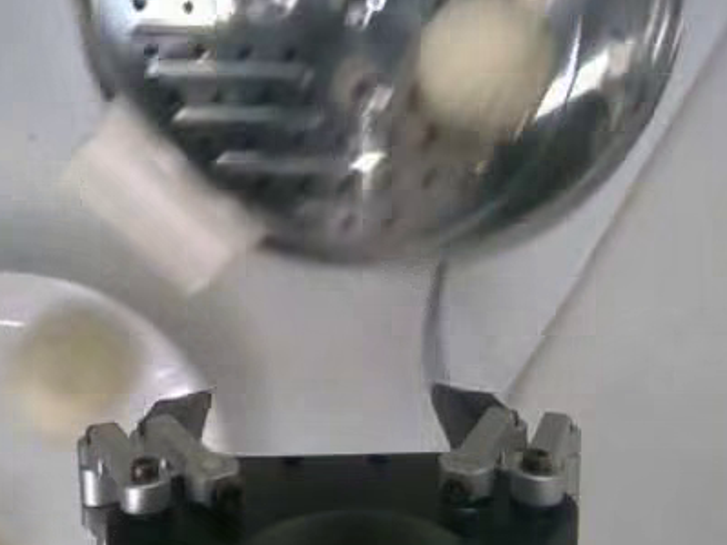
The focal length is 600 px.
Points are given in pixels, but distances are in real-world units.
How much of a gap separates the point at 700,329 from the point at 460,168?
15.31 inches

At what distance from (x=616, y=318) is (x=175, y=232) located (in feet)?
1.47

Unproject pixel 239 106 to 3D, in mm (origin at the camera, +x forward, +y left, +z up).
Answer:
(313, 66, 88)

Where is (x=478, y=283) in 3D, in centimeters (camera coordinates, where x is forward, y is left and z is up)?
(53.0, -9.7, -0.9)

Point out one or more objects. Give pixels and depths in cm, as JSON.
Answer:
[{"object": "shiny perforated pot", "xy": [378, 84], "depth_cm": 33.3}]

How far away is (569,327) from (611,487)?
6.22 inches

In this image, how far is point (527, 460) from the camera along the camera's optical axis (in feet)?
0.54

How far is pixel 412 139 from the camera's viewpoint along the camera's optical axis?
34.1 centimetres

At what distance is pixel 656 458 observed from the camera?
23.34 inches

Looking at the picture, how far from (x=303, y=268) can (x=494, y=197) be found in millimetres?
196

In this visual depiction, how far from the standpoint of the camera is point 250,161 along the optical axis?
31.6 cm

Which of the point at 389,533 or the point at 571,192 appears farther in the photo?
the point at 571,192

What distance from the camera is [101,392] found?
16.71 inches

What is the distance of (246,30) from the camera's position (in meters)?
0.31

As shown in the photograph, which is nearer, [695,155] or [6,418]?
[6,418]

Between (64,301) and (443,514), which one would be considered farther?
(64,301)

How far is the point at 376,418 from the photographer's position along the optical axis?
503 mm

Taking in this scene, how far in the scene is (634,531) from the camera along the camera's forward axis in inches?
23.09
